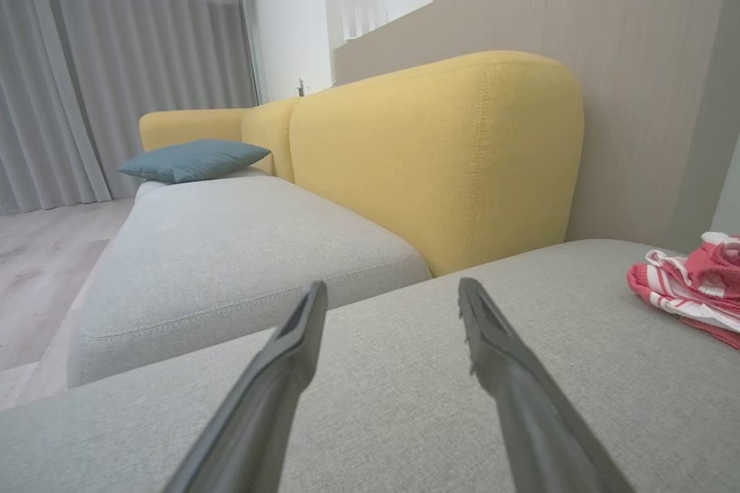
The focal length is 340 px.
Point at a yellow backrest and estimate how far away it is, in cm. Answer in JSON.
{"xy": [437, 144], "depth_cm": 60.1}
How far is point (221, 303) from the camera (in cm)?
46.1
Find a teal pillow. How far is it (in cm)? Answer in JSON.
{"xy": [200, 159], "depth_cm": 138.0}
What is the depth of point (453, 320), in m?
0.32
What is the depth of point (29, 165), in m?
2.49
